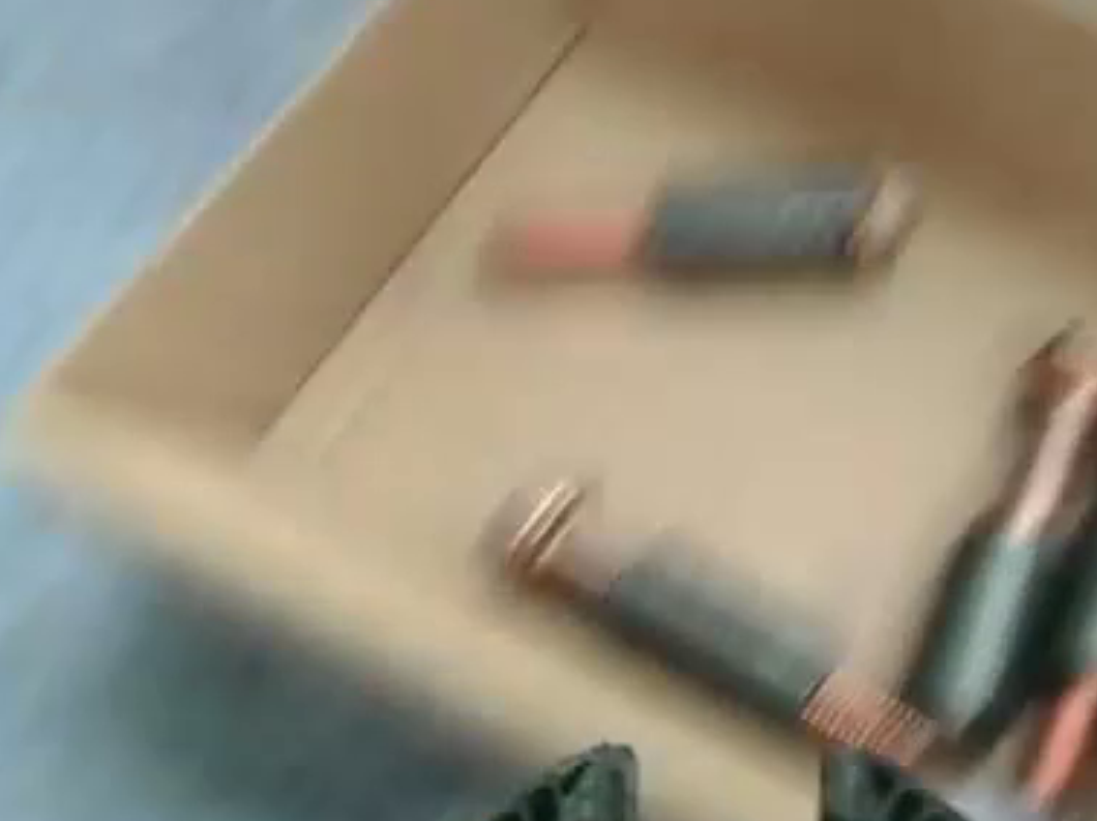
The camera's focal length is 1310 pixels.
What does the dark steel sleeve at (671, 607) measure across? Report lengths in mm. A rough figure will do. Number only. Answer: 15
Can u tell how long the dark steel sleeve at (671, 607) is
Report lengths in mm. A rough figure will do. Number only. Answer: 35
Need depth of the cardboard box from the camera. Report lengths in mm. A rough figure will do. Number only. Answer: 221
